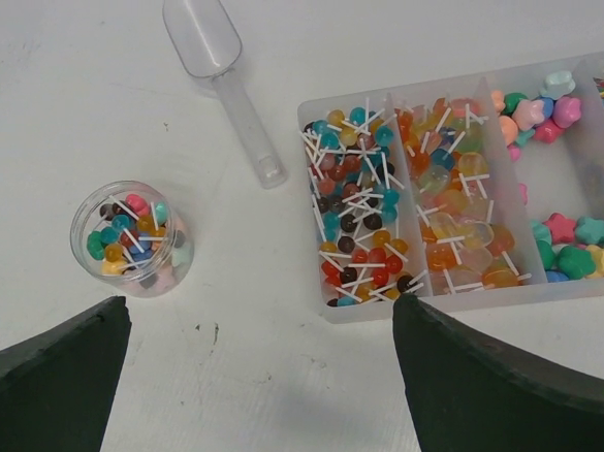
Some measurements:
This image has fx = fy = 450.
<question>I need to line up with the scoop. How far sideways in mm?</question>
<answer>55 millimeters to the left, more or less.</answer>
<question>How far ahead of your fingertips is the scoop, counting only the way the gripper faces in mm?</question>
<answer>343 millimeters in the pointing direction.</answer>
